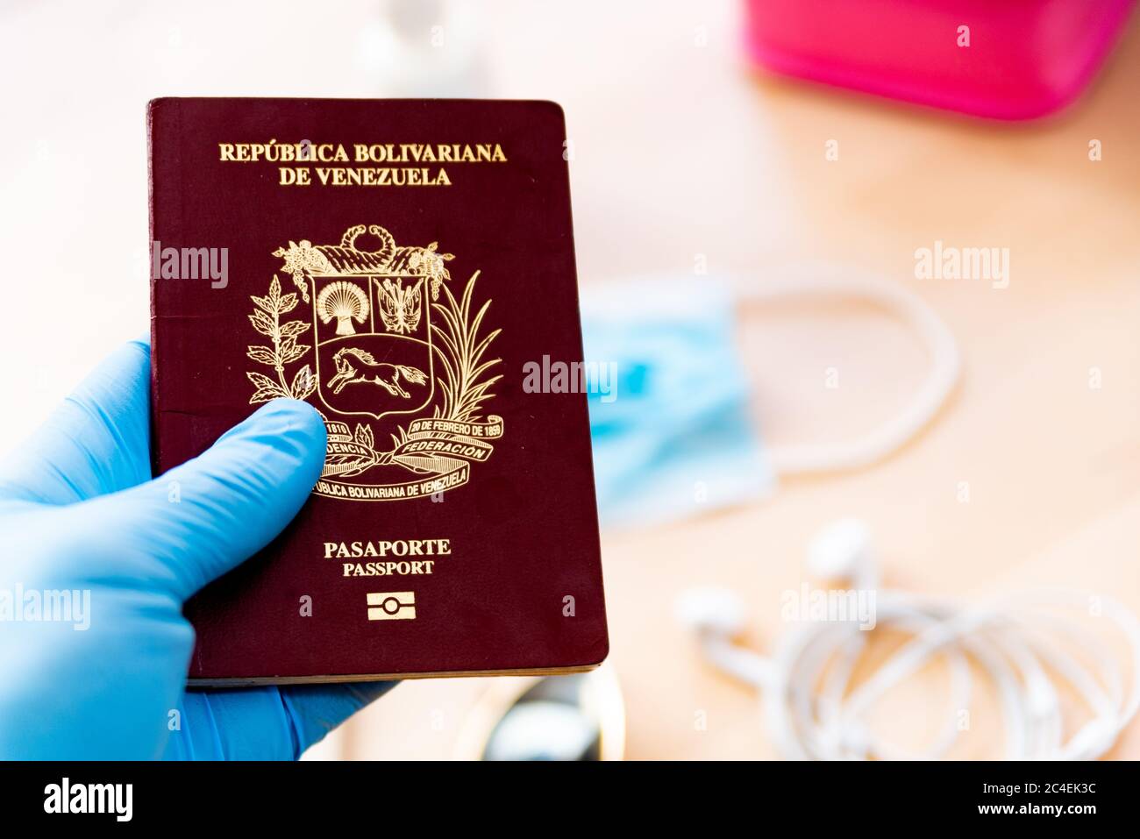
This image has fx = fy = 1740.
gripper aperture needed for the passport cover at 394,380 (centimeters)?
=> 10.2 cm
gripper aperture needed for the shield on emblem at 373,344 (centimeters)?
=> 2.7 cm
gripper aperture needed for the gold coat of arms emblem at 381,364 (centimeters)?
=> 6.0 cm
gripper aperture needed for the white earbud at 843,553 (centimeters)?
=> 2.0 cm
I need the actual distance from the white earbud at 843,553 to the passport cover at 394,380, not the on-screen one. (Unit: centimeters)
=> 15.3 cm
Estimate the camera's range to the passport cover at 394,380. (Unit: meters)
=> 0.408 m
